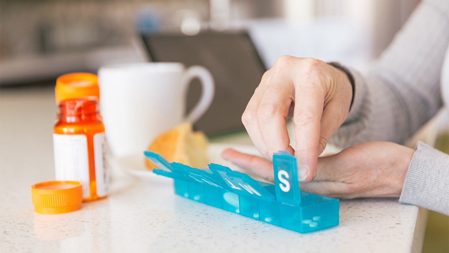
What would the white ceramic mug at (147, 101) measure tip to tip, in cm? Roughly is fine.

14 cm

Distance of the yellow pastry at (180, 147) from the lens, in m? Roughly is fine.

0.60 m

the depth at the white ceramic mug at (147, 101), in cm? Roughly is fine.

70 cm

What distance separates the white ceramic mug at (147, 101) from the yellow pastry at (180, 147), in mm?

114 mm

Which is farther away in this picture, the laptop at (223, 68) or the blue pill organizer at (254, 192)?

the laptop

